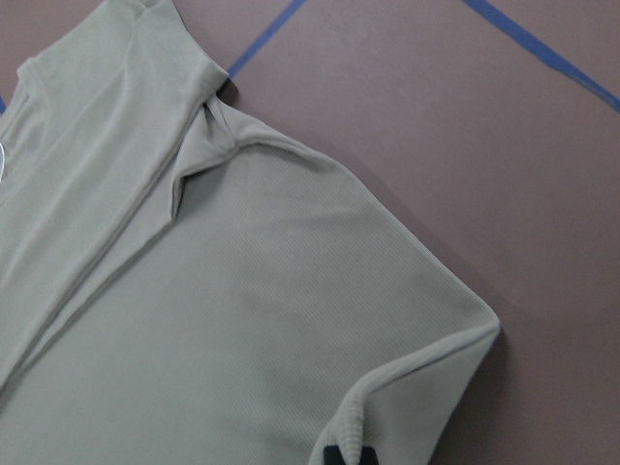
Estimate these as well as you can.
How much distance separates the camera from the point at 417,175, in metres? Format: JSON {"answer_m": 0.313}
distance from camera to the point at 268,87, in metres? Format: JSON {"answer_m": 0.377}
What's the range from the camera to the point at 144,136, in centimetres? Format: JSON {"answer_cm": 41.3}
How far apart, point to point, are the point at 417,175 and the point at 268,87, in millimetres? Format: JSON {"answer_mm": 151}
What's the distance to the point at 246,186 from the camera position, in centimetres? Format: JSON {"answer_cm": 36.7}
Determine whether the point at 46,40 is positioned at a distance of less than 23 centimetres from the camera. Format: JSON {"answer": false}
